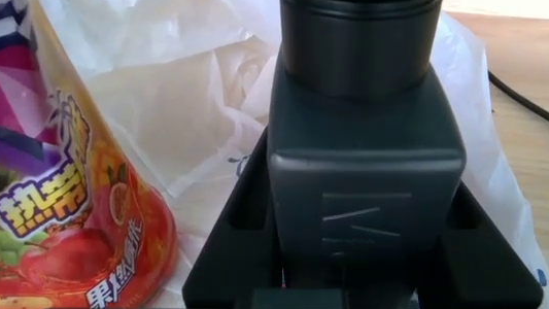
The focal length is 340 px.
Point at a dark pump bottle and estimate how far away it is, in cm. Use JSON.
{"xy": [366, 153], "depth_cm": 5.8}
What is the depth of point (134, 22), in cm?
17.5
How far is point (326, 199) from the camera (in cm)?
6.4
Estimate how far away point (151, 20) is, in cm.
17.7
